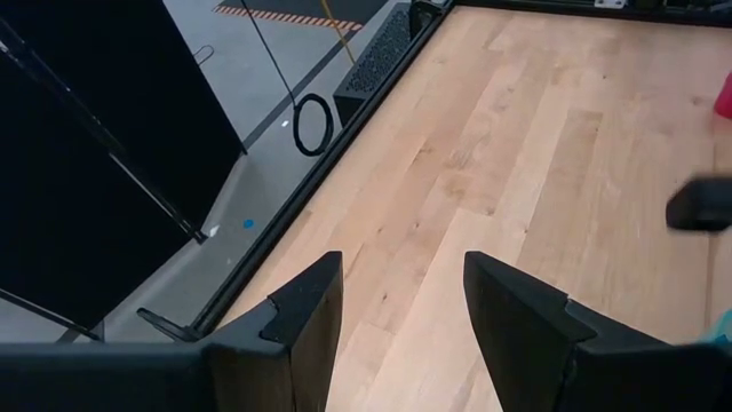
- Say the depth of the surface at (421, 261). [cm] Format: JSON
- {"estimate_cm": 47}
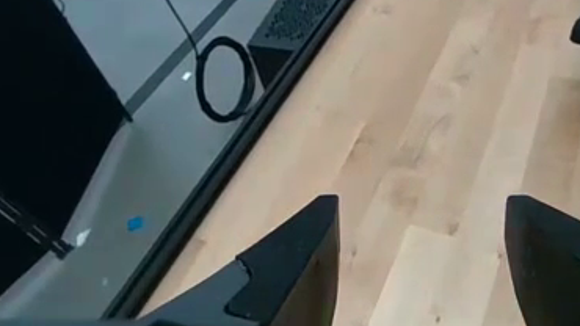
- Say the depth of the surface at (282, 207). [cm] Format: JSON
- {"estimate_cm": 54}
